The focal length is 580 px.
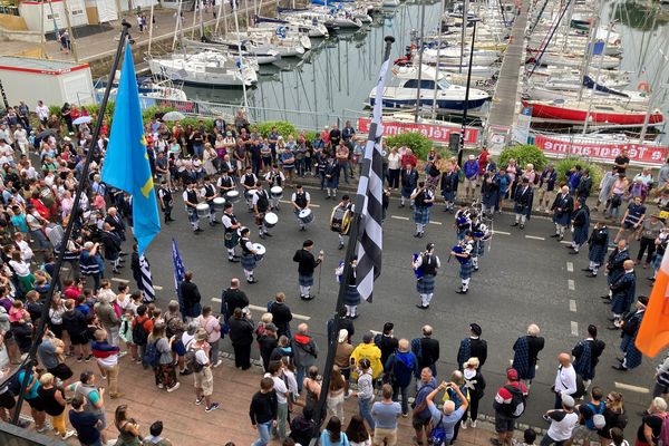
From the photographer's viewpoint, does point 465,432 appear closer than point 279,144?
Yes

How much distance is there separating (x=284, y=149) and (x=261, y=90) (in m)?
27.1

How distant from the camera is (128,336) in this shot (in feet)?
35.4

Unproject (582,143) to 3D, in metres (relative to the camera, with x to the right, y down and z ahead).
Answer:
(8.61, -2.77, 20.30)

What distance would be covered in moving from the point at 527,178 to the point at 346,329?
8.58m

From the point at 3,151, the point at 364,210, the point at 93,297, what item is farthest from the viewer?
the point at 3,151

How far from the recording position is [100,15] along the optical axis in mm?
48812

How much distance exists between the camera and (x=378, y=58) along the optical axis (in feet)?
175

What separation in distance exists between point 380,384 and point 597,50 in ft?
123

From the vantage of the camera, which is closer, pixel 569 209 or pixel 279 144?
pixel 569 209

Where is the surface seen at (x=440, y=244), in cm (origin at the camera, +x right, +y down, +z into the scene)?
(289, 59, 1588)

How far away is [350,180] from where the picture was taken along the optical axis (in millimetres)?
19578

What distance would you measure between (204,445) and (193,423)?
1.93 ft

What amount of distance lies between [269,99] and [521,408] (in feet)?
123

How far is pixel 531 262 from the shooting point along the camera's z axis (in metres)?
15.0

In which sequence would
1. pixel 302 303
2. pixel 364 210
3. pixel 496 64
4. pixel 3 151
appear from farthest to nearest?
pixel 496 64 > pixel 3 151 > pixel 302 303 > pixel 364 210

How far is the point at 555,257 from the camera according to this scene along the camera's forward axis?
15.3 meters

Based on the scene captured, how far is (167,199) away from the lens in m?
16.8

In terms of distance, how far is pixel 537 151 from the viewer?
18859 mm

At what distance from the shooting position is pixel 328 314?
12922 mm

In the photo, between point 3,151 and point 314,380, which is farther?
point 3,151

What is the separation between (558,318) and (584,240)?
310cm

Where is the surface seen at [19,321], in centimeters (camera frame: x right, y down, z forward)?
(-568, 178, 1055)
